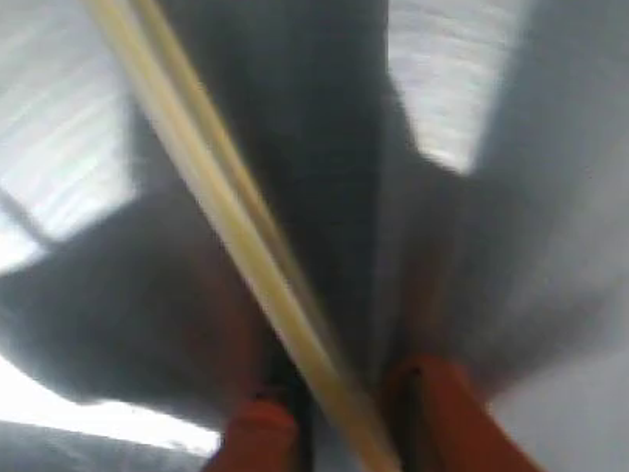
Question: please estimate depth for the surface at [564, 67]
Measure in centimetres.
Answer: 11.1

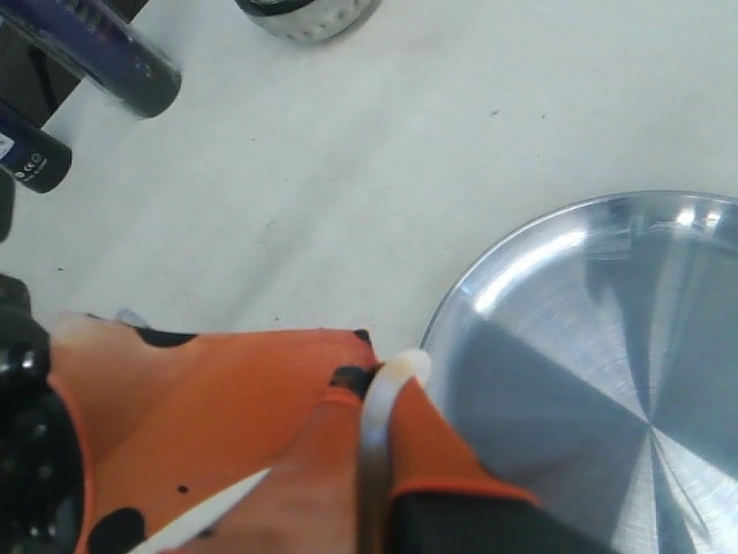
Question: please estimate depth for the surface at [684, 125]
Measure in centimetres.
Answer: 35.9

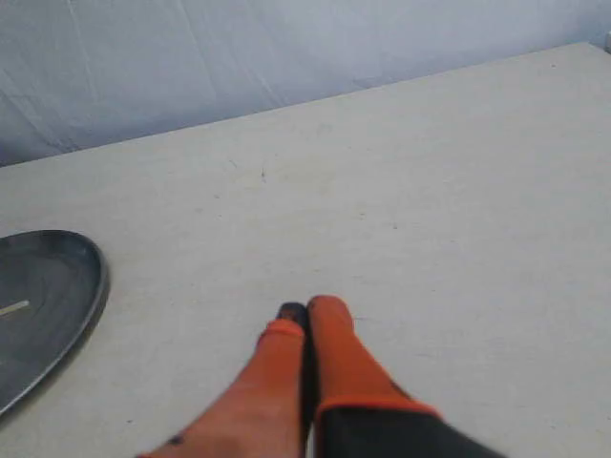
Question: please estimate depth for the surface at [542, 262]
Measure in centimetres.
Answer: 34.6

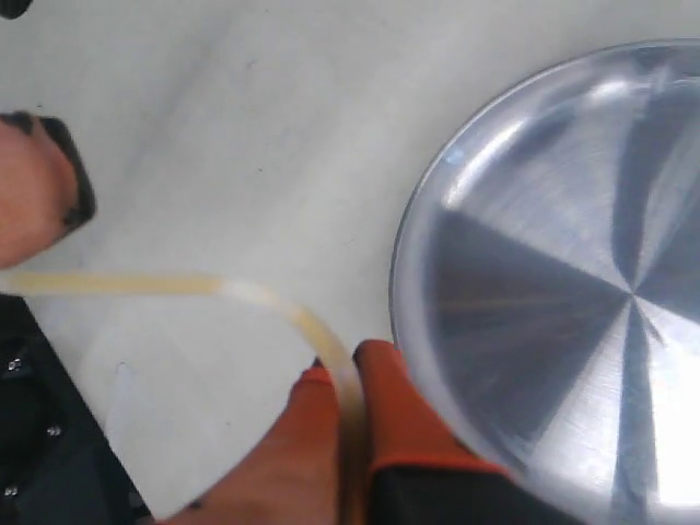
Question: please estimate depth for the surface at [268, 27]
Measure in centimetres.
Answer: 41.7

